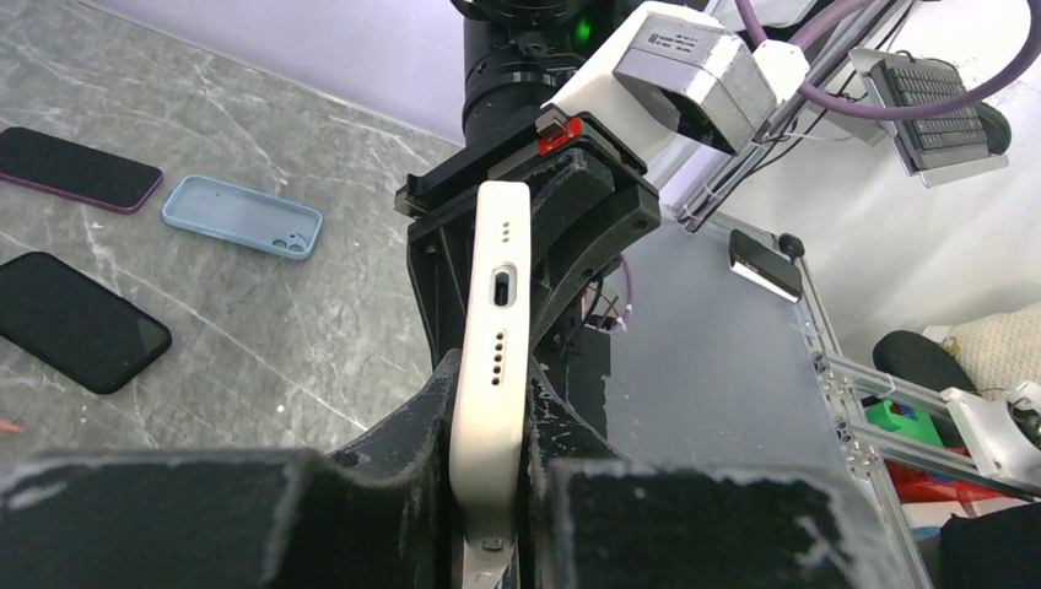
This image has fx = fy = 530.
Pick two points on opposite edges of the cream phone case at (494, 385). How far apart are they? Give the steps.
Real size ≈ 1.2 cm
Opposite edges: (456, 382), (526, 388)
Size in the image = √((526 - 456)² + (388 - 382)²) = 70 px
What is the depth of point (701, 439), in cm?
66.2
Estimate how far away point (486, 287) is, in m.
0.105
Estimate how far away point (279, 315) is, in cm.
54.1
